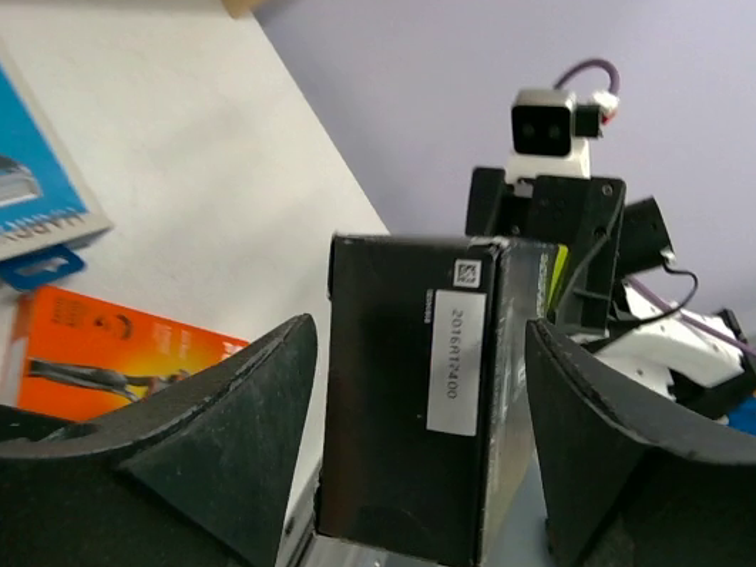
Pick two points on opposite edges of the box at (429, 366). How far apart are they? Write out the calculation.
Actual size: about 9.1 cm
Endpoints: (407, 555), (445, 239)
Size in pixels = sqrt((445 - 407)^2 + (555 - 239)^2) = 318 px
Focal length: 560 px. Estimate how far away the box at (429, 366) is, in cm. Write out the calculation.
Depth = focal length * actual size / size in pixels = 560 * 9.1 / 318 = 16.0 cm
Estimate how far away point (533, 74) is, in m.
0.794
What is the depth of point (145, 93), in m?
0.534
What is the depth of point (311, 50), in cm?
84.9
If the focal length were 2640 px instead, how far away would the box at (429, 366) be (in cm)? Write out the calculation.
Depth = focal length * actual size / size in pixels = 2640 * 9.1 / 318 = 75.5 cm
